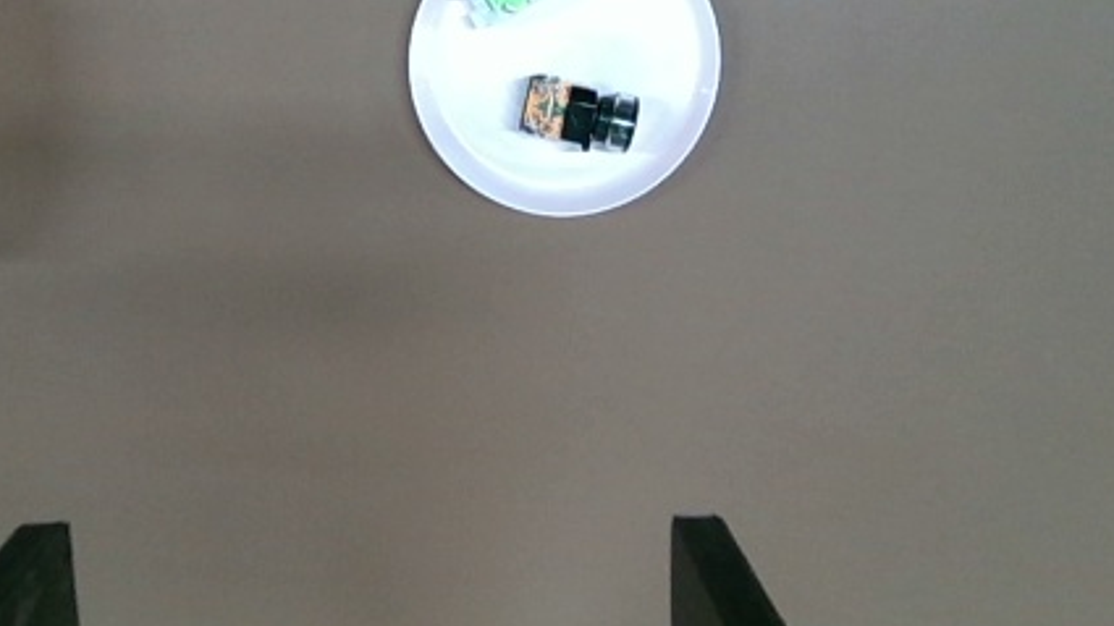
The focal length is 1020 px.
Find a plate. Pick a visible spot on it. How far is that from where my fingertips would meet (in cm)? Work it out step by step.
Where the fingertips would meet: pixel (371, 538), depth ≈ 16.4 cm
Plate: pixel (627, 27), depth ≈ 61.2 cm
Forward = object depth - fingertip depth = 61.2 - 16.4 = 44.8 cm
Right of the fingertips ≈ 12.5 cm
Down from the fingertips ≈ -14.5 cm
Total distance = √(forward² + right² + down²) = √(44.8² + 12.5² + (-14.5)²) = 48.7 cm
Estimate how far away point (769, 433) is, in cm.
65.0
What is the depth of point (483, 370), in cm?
65.6
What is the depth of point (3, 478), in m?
0.690
